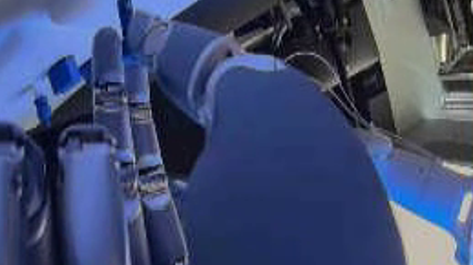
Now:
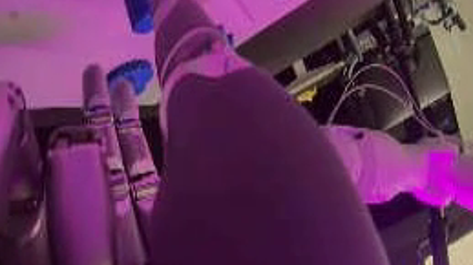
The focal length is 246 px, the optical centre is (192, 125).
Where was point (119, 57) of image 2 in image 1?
out of view
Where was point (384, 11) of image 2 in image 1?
out of view
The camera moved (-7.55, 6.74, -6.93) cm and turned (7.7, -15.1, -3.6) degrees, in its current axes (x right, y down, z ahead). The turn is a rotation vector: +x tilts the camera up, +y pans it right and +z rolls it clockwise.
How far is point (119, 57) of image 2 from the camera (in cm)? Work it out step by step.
Same point in image 1: out of view, so can't triangulate
Depth ≈ 24.5 cm
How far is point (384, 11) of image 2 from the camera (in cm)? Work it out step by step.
Same point in image 1: out of view, so can't triangulate
Depth ≈ 53.3 cm
